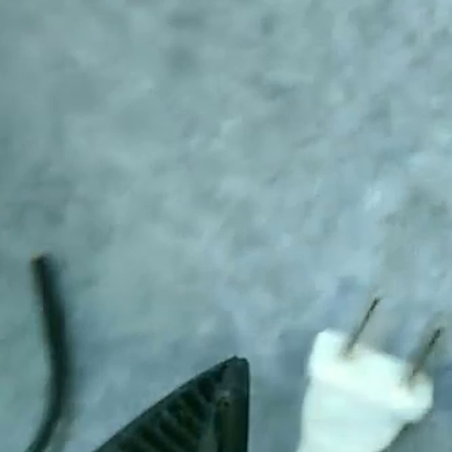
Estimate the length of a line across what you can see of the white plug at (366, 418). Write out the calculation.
Actual span: about 2.0 cm
Endpoints: (301, 404), (403, 427)
Span in the image = sqrt((403 - 301)^2 + (427 - 404)^2) = 105 px
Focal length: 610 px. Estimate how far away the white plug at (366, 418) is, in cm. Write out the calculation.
Distance = focal length * actual span / span in the image = 610 * 2.0 / 105 = 11.6 cm
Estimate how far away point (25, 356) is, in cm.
13.8
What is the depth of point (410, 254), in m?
0.12
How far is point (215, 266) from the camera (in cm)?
12.5
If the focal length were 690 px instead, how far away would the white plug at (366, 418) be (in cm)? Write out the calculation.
Distance = focal length * actual span / span in the image = 690 * 2.0 / 105 = 13.1 cm
